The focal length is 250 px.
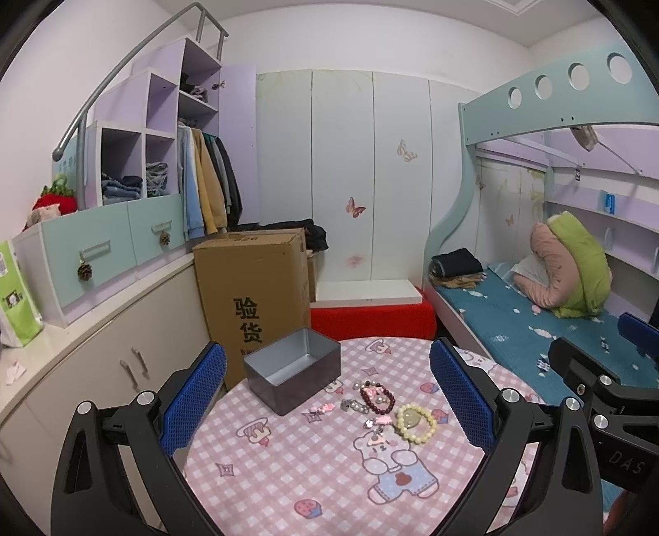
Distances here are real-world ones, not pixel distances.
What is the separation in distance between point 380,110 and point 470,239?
109.8cm

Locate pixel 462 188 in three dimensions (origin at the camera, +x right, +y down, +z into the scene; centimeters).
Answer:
(94.0, -58.9, 149.6)

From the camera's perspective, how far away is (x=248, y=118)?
1.343 m

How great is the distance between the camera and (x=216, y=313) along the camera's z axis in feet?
3.439

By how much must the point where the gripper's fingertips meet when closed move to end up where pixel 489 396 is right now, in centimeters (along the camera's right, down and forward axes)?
(5.4, 0.5, -6.7)

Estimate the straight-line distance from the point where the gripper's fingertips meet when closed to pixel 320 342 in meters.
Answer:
0.336

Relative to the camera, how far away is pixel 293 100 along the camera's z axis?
136.0cm

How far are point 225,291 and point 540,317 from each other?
63.22 inches

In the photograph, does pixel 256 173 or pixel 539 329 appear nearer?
pixel 539 329

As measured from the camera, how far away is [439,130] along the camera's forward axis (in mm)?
1394

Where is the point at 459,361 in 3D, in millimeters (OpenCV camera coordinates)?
(51, 33, 84)

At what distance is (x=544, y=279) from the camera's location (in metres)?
1.114

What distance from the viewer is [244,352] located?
1110 millimetres

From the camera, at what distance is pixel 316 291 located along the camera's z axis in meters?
1.597

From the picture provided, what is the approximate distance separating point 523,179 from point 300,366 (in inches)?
81.97

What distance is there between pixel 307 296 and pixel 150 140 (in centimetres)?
106.9

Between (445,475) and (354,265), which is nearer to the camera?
(445,475)

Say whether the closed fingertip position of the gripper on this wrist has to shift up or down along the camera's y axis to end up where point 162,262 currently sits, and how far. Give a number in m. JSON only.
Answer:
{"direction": "up", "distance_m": 0.084}

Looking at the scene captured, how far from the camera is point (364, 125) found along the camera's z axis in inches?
55.71

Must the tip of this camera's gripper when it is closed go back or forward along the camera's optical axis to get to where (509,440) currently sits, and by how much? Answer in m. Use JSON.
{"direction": "back", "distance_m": 0.088}

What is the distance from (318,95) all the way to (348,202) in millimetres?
761

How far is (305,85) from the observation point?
4.337 ft

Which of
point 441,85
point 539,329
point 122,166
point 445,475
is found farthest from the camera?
point 441,85

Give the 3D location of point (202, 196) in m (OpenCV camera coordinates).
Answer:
(-0.575, -0.365, 1.055)

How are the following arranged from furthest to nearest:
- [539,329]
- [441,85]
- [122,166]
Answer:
[441,85] > [539,329] > [122,166]

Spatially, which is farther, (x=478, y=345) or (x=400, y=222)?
(x=400, y=222)

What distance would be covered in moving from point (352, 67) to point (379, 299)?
1.538 m
